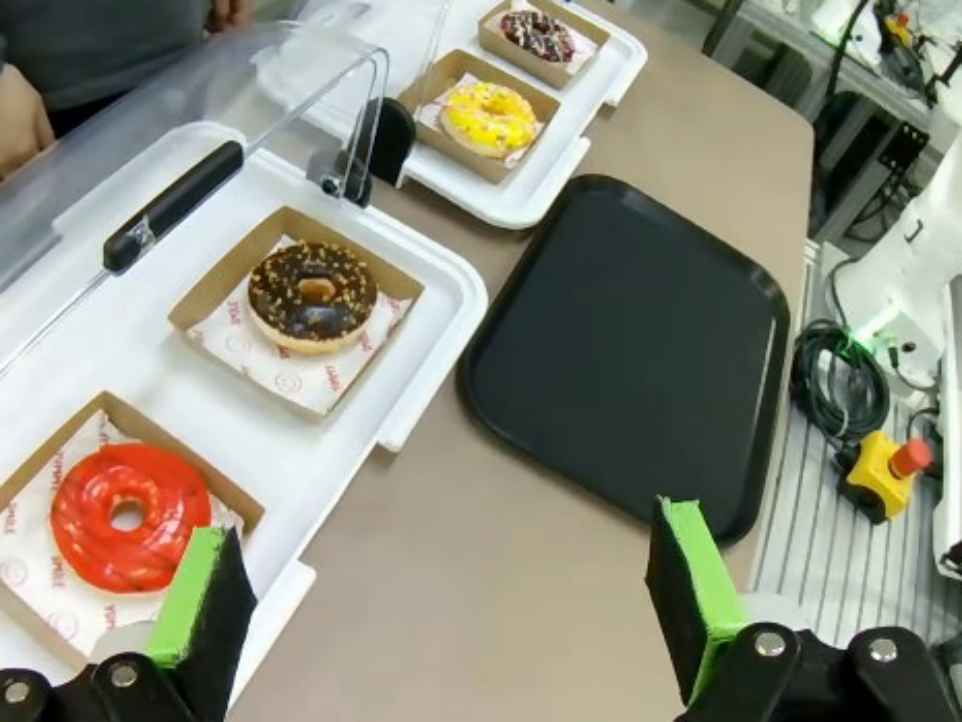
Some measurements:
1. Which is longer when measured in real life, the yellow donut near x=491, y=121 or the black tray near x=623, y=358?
black tray
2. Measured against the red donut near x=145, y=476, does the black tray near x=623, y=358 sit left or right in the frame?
right
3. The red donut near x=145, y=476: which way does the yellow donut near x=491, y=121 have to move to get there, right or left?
left
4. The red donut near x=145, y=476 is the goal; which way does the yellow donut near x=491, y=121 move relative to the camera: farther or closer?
closer
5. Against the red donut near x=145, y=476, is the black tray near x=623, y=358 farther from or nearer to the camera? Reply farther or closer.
farther
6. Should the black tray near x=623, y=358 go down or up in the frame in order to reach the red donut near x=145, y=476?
down
